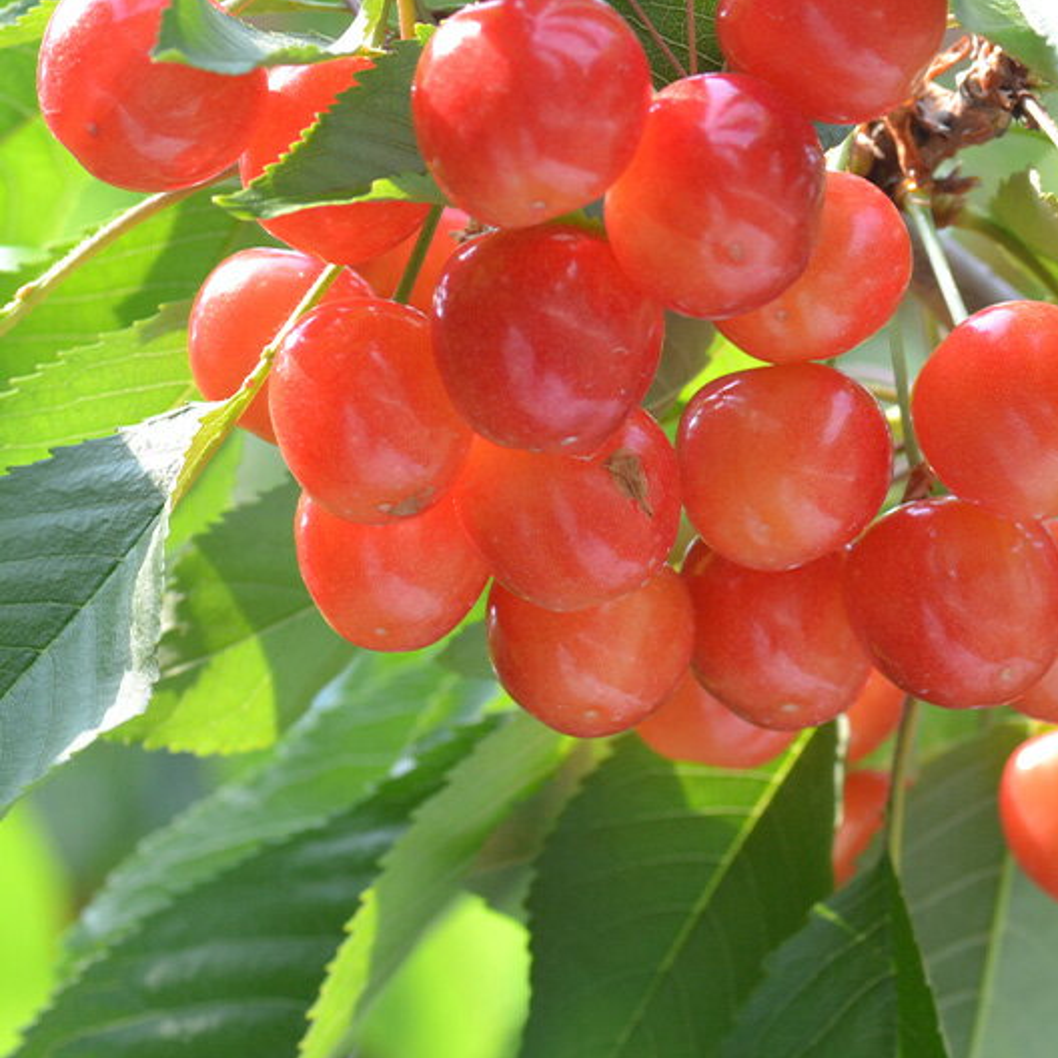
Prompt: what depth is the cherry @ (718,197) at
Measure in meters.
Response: approximately 0.224 meters

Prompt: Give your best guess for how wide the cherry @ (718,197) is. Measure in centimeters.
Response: approximately 2.0 centimeters

